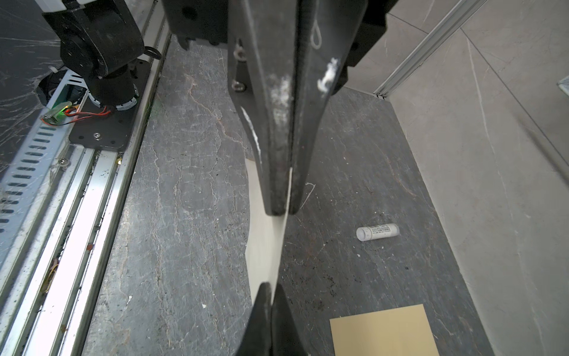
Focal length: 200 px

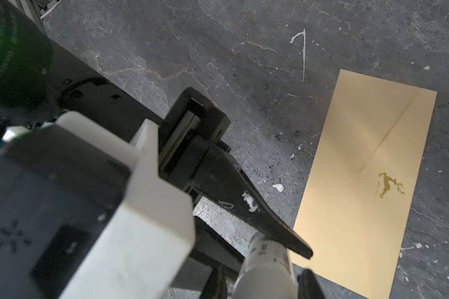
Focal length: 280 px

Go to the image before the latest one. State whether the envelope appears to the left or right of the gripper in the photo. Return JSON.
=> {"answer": "right"}
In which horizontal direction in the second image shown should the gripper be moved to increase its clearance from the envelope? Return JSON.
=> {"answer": "left"}
